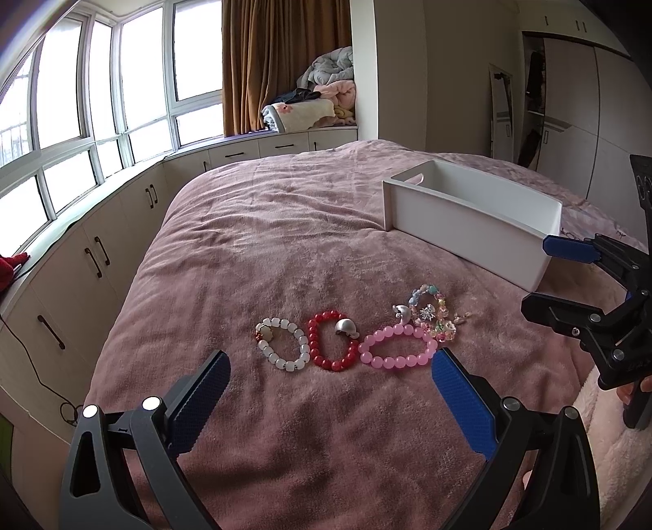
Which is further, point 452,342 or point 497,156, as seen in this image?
point 497,156

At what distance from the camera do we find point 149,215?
113.4cm

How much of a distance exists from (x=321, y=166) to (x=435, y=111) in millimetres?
1428

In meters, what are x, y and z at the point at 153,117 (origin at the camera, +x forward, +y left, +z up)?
(1.507, 1.626, 1.523)

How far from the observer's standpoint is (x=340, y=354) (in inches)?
9.96

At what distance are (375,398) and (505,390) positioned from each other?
0.14 m

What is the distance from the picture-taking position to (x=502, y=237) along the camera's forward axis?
279mm

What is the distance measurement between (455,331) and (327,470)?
0.661 feet

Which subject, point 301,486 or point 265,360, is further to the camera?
point 265,360

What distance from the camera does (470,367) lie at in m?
0.22

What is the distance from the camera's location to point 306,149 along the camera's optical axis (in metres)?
1.63

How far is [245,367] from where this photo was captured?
23.2 cm

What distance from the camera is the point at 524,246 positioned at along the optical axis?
25.6cm

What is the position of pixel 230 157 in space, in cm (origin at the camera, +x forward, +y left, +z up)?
(151.2, 68.6, 86.8)

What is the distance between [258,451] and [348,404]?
89 millimetres

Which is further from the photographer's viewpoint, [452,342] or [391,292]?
[391,292]

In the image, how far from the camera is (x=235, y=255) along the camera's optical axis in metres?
0.37

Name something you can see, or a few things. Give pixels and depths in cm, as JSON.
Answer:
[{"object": "pink bed", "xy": [285, 228], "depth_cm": 43.3}]
